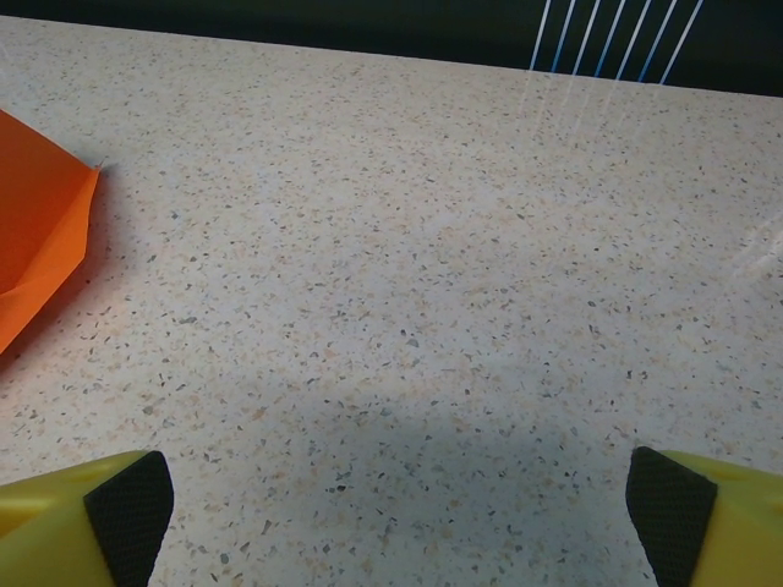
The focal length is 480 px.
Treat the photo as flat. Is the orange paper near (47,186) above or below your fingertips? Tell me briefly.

The orange paper near (47,186) appears above the fingertips in the photo.

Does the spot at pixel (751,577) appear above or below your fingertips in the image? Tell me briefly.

In the image, the spot at pixel (751,577) is below the fingertips.

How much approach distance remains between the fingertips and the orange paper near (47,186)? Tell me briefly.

About 17.5 centimeters, forward only.

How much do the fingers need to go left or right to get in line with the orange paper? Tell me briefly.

18.0 centimeters to the left, roughly.

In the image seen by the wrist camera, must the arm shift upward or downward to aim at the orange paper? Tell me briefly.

Up, as the camera sees it.

